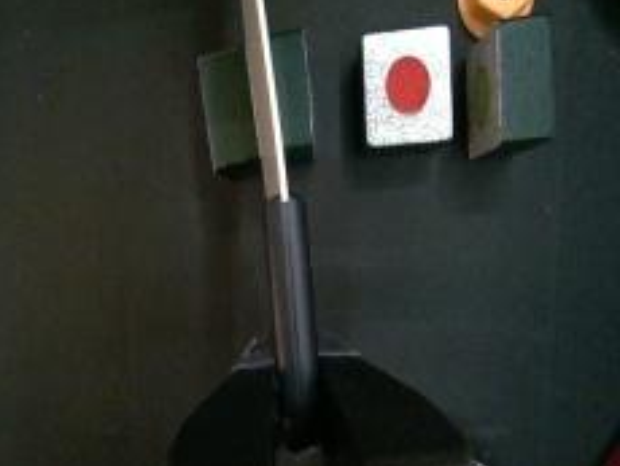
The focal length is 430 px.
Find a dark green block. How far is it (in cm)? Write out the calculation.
Location: (510, 106)
Edge pixels: (467, 89), (550, 85)
Size in pixels = √((550 − 467)² + (89 − 85)²) = 83 px
Real size ≈ 3.3 cm
Distance from the camera = focal length × real size / size in pixels = 430 × 3.3 / 83 = 17.1 cm
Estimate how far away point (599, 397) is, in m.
0.192
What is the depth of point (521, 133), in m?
0.158
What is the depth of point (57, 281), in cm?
20.8
